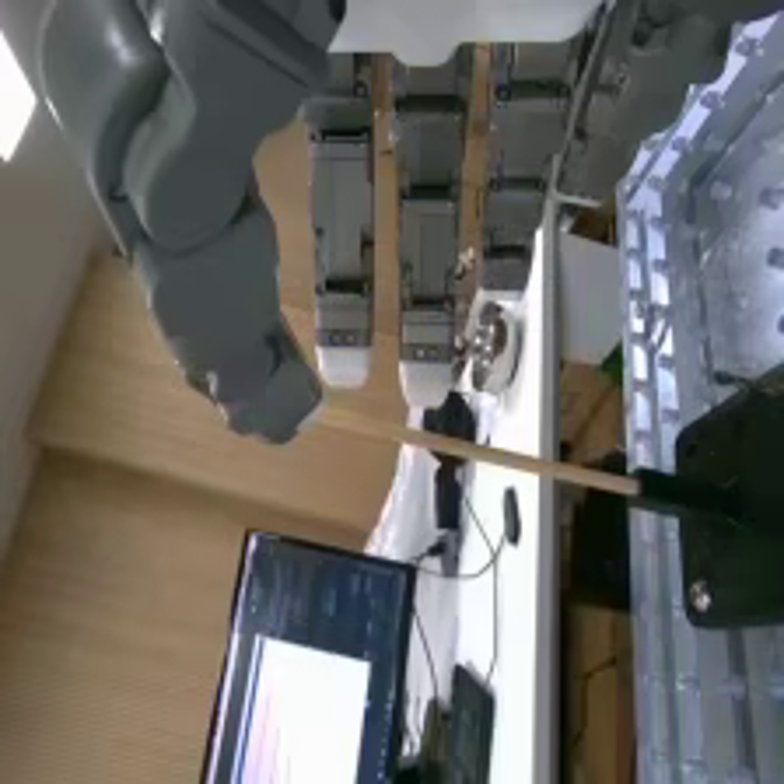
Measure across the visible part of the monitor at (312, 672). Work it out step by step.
True size ≈ 31.1 cm
Edge pixels: (228, 657), (400, 688)
Size in the image = √((400 - 228)² + (688 - 657)²) = 175 px
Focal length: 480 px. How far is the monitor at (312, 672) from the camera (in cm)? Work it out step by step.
Distance from the camera = focal length × true size / size in the image = 480 × 31.1 / 175 = 85.3 cm
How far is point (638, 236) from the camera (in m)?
0.320
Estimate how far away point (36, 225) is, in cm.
236.3
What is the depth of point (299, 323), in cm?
285.8
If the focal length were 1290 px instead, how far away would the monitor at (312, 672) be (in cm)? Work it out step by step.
Distance from the camera = focal length × true size / size in the image = 1290 × 31.1 / 175 = 229.3 cm
